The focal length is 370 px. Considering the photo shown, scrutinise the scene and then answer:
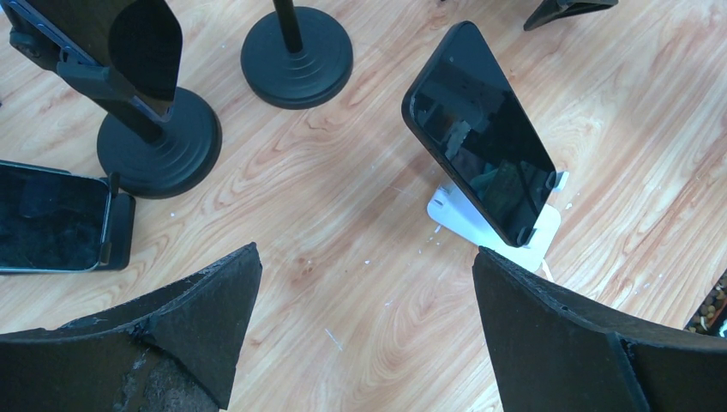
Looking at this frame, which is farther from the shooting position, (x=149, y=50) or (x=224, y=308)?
(x=149, y=50)

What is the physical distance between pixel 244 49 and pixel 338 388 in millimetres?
326

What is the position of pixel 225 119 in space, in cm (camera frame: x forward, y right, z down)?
(36.3, -14.2, -8.8)

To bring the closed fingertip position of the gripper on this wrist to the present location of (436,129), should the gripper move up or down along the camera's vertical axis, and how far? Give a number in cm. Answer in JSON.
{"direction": "up", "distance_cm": 6.1}

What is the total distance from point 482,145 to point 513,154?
0.104 ft

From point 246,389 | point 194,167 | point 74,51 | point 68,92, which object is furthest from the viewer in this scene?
point 68,92

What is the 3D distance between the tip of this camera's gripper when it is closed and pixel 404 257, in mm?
186

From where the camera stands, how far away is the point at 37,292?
32.1 centimetres

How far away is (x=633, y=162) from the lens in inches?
13.97

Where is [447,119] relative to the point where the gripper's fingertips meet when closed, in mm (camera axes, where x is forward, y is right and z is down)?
(53, 43, -67)

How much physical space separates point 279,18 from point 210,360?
300 millimetres

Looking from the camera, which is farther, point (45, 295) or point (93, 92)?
point (45, 295)

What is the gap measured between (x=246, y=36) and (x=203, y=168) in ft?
0.50

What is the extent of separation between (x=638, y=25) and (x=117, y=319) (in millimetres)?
517

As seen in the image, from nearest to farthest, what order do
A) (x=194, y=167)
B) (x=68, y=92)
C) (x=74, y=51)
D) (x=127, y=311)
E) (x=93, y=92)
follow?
(x=127, y=311) → (x=74, y=51) → (x=93, y=92) → (x=194, y=167) → (x=68, y=92)

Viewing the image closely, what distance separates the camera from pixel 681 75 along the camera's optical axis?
38.0 cm

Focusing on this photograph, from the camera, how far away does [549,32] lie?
15.42 inches

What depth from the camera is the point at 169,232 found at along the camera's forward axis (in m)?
0.34

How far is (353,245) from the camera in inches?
13.11

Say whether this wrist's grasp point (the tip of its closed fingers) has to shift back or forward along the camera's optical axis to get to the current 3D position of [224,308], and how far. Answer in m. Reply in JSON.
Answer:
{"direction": "back", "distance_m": 0.038}

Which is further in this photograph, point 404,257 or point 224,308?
point 404,257

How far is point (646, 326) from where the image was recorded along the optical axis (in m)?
0.08

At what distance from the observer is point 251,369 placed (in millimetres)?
307

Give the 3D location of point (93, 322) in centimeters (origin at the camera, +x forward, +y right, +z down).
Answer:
(7.4, -5.6, 2.3)

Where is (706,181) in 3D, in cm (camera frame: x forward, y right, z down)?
(35.1, 32.2, -2.7)

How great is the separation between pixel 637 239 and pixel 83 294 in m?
0.50

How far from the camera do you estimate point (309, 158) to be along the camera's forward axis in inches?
13.93
